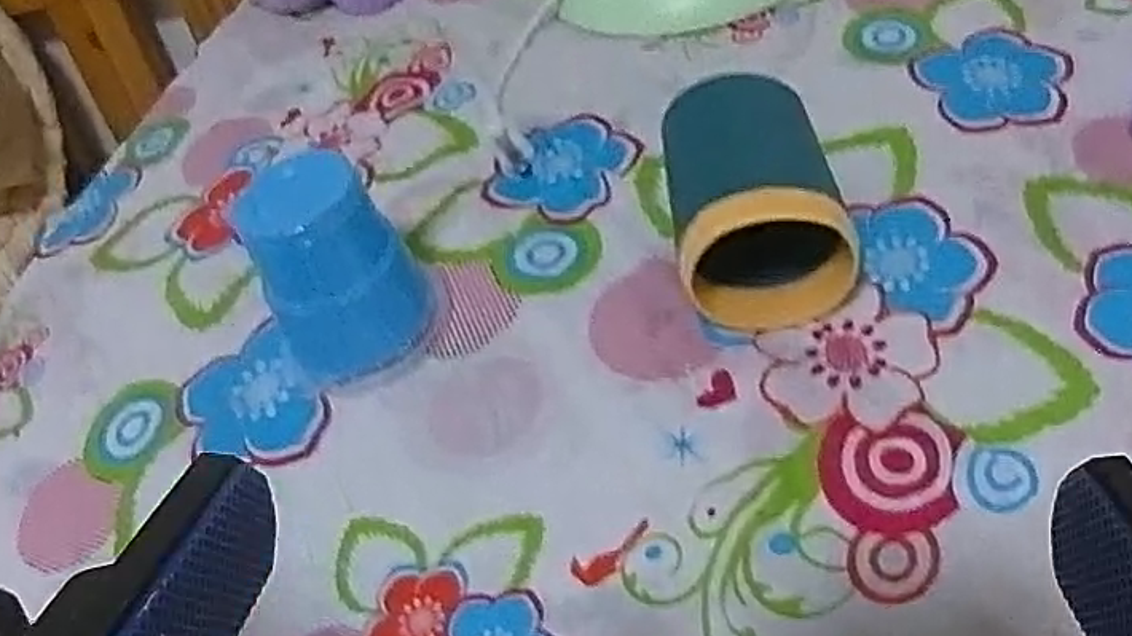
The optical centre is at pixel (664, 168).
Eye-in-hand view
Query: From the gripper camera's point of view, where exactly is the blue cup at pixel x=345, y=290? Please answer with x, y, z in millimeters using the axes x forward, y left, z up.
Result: [360, 120, -38]
